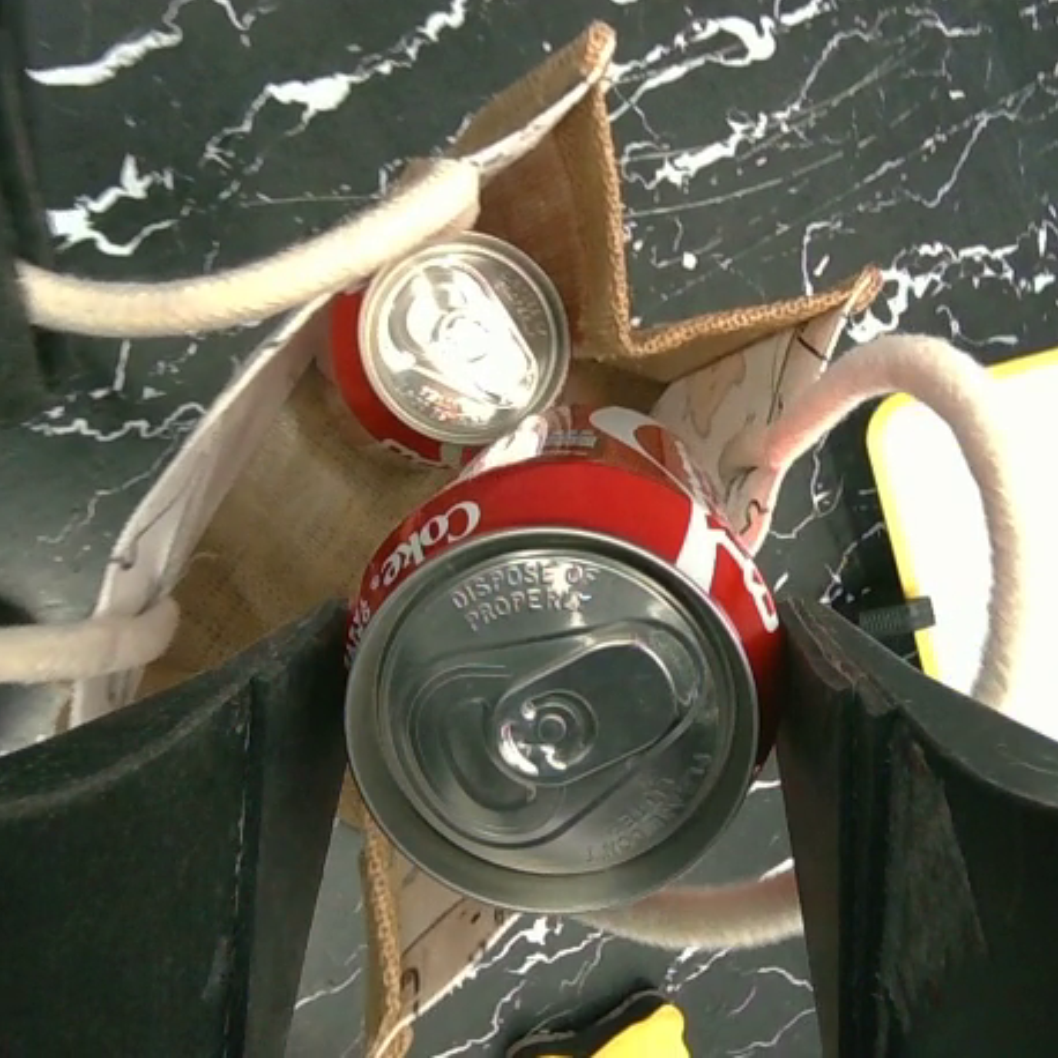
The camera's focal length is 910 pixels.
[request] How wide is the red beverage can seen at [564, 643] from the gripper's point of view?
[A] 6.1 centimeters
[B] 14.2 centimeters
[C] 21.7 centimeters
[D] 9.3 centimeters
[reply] [A]
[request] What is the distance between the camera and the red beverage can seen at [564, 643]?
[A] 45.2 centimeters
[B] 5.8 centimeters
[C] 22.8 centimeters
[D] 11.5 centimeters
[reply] [D]
